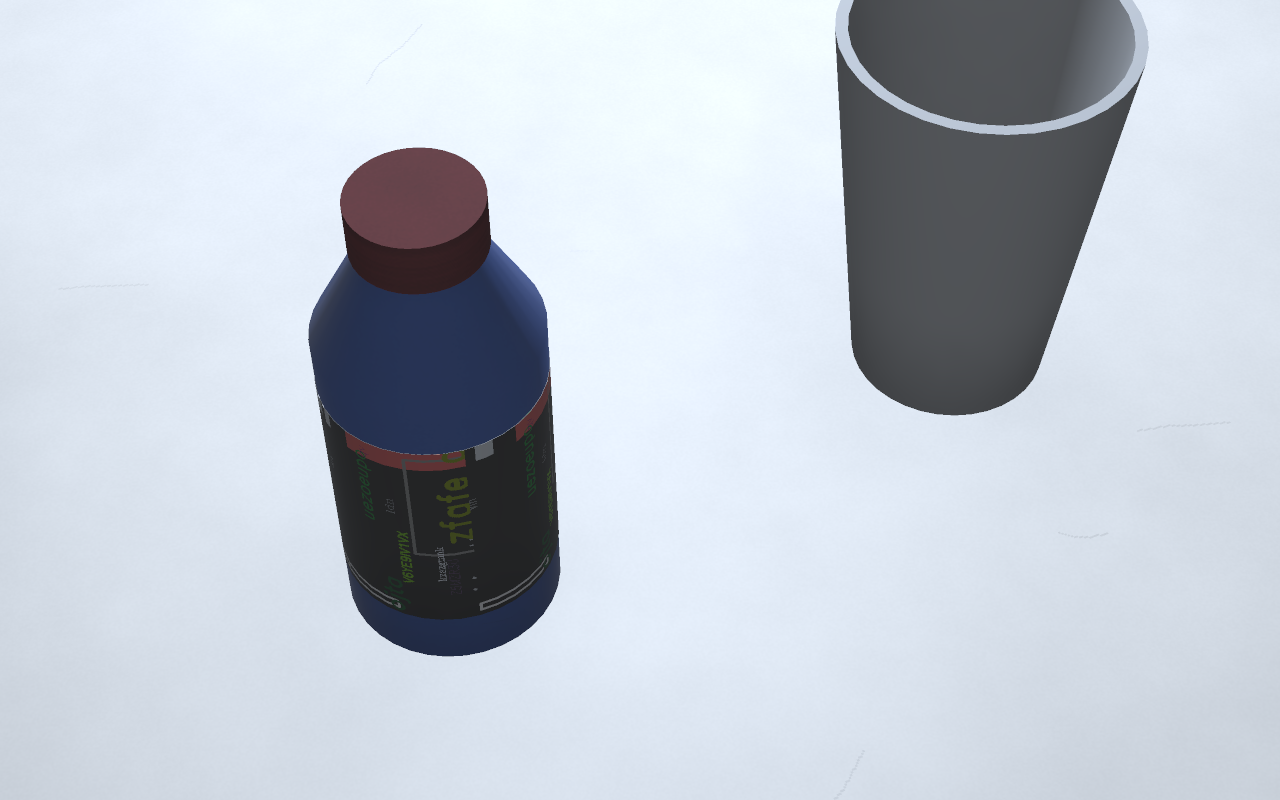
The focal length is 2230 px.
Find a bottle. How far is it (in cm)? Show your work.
Position in the image: (437, 411)
Edges: (320, 409), (551, 394)
Apparent size = √((551 − 320)² + (409 − 394)²) = 231 px
Physical size ≈ 5.0 cm
Depth = focal length × physical size / apparent size = 2230 × 5.0 / 231 = 48.3 cm
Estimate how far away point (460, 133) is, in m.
0.654
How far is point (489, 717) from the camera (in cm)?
51.9
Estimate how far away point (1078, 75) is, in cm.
54.7
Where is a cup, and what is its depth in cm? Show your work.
Position in the image: (972, 194)
Edges: (844, 207), (1094, 207)
Apparent size = 1094 − 844 = 250 px
Physical size ≈ 6.0 cm
Depth = focal length × physical size / apparent size = 2230 × 6.0 / 250 = 53.5 cm
